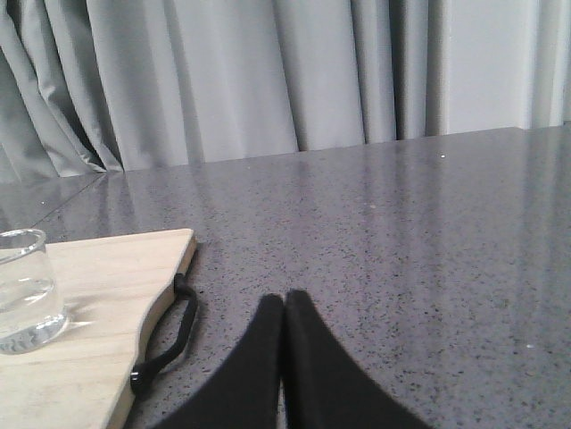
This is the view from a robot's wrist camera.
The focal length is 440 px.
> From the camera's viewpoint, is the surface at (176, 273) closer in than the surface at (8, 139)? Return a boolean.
True
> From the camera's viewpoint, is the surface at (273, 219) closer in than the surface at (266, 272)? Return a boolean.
False
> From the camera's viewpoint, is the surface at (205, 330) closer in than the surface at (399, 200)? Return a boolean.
True
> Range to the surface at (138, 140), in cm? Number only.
70.9
